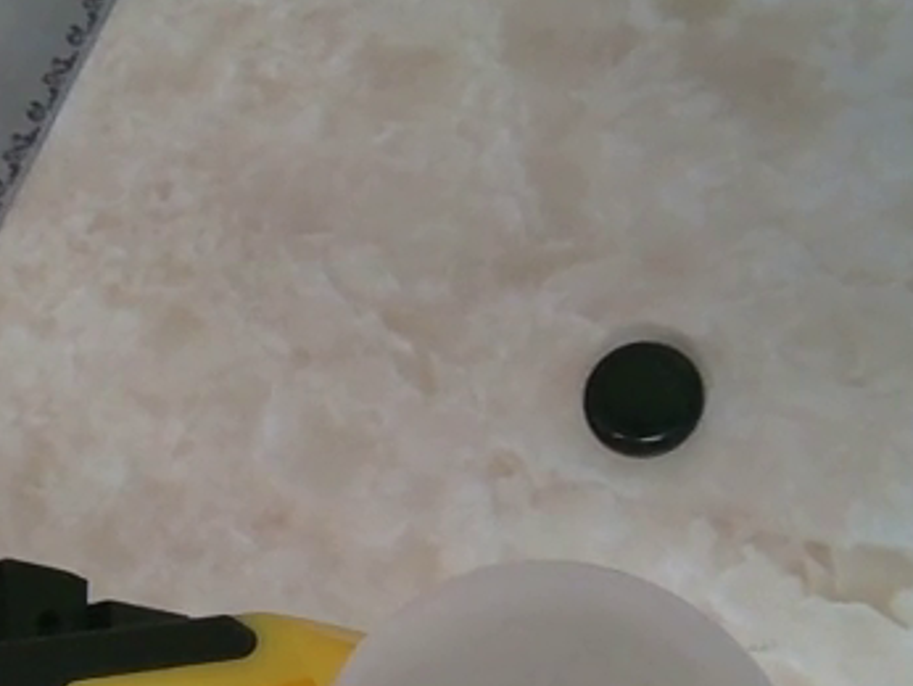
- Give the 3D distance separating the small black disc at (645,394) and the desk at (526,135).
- 15.3 centimetres
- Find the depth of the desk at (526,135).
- 50.0 centimetres
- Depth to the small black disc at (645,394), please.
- 42.6 centimetres
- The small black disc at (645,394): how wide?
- 4.8 centimetres
